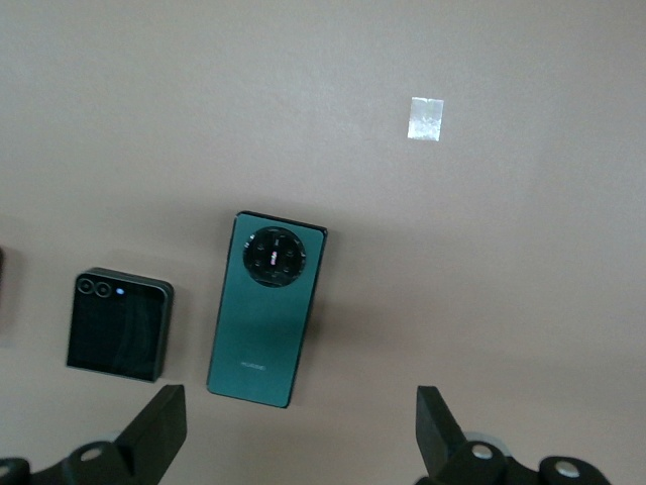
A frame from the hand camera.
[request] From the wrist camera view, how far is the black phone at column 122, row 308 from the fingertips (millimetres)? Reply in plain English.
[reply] Close to 204 millimetres.
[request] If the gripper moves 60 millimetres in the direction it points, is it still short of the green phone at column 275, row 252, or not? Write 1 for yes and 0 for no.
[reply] 1
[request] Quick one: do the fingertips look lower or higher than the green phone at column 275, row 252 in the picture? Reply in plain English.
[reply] The fingertips are lower in the picture.
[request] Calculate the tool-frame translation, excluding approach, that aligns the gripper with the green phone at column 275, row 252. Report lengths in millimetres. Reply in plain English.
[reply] 29 millimetres left and 46 millimetres up should do it.
